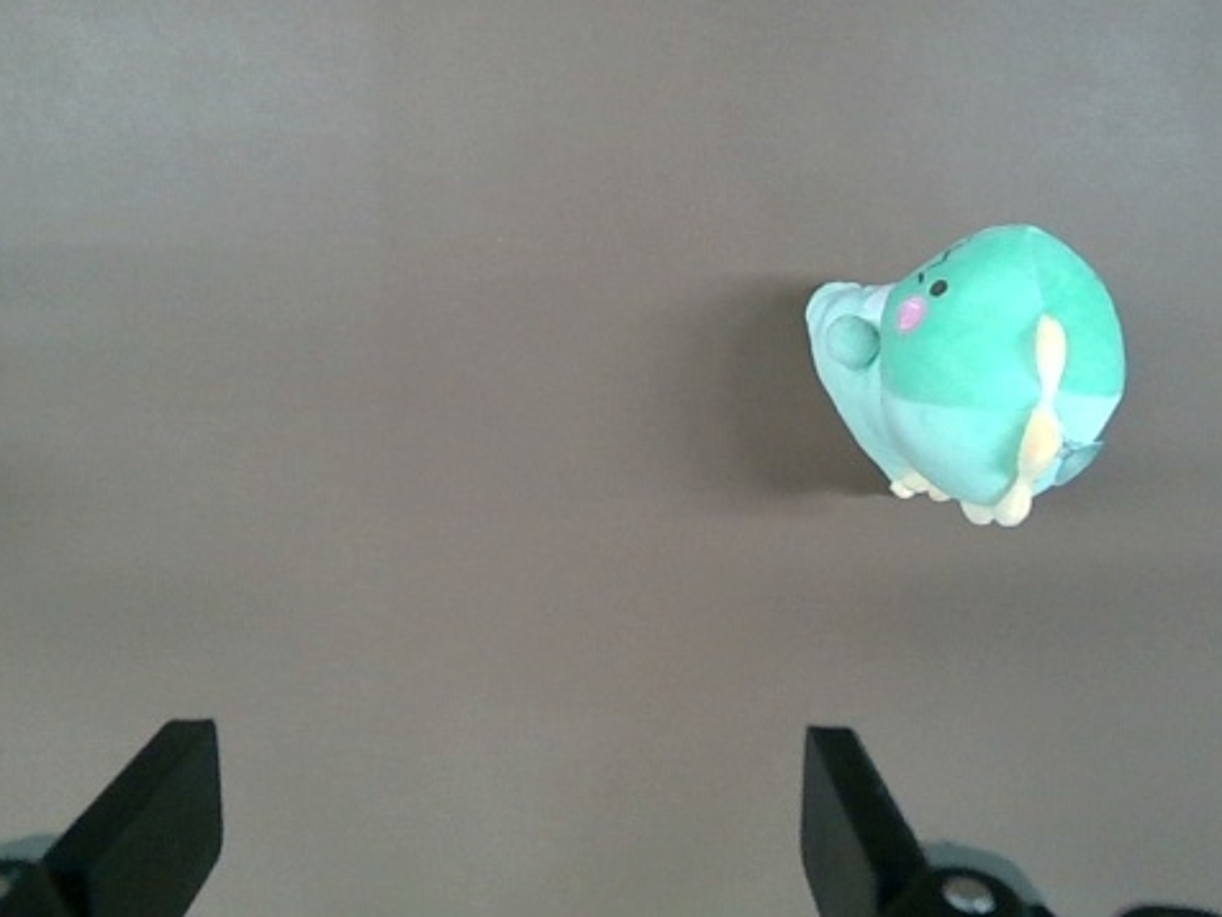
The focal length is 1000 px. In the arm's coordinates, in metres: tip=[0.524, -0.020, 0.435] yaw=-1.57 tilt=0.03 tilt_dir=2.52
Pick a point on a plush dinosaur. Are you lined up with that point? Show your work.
Plush dinosaur: at (976, 371)
Going straight down, the gripper lands at: (574, 385)
Error right in the picture ~ 0.175 m
Error up in the picture ~ 0.028 m
Picture right, in the arm's axes = (cos(yaw), sin(yaw)) = (cos(-1.57), sin(-1.57)) = (0.001, -1.000)
Picture up, in the arm's axes = (-sin(yaw), cos(yaw)) = (1.000, 0.001)
Move = error right * picture right + error up * picture up = 0.175 * (0.001, -1.000) + 0.028 * (1.000, 0.001) = (0.028, -0.175) m
Target = tip + move = (0.524, -0.020) + (0.028, -0.175) = (0.552, -0.195) m
Distance to move = sqrt(0.028**2 + (-0.175)**2) = 0.177 m
Lined up (within 0.02 m)? 0.177 >= 0.02, so no
